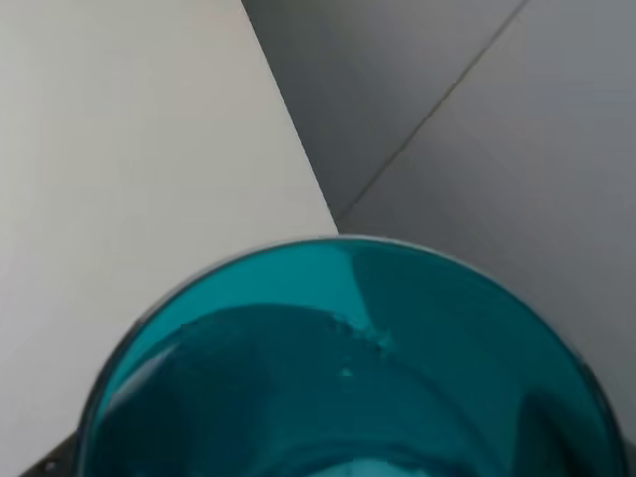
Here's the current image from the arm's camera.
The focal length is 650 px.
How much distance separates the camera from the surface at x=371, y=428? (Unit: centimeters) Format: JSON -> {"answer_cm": 13.2}
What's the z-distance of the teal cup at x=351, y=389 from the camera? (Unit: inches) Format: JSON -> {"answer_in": 5.1}
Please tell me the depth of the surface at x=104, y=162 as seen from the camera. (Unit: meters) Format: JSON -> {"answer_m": 0.342}
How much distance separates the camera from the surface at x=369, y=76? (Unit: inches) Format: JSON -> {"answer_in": 21.9}
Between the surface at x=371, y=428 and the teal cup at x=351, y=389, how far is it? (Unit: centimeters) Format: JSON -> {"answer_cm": 0.9}
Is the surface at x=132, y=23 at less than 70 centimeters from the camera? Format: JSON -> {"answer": true}
